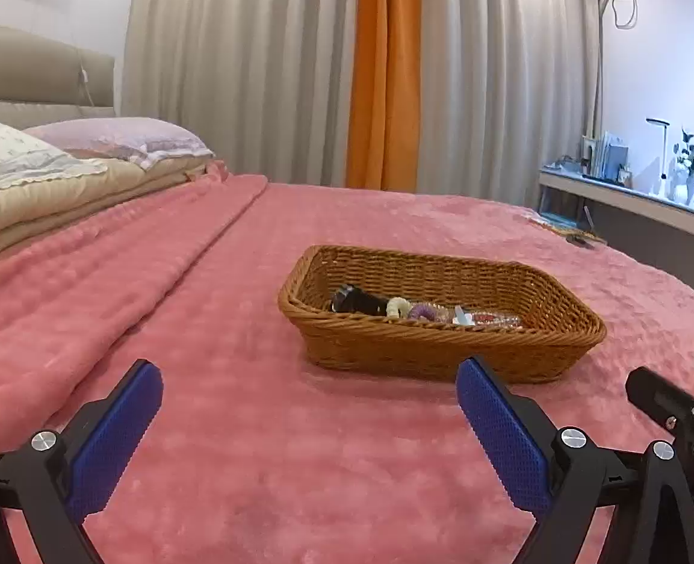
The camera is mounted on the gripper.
What's the depth of the spot at (627, 202) in this frame?
Answer:
1.35 metres.
Is the spot at (227, 136) nearer the camera than the spot at (595, 288) is? True or false?
Answer:
False.
Need to know if the spot at (62, 116) is further from the camera than the spot at (265, 67). True or false?
Answer:
False.
distance from camera to the spot at (488, 212)?
Answer:
1.24 metres.
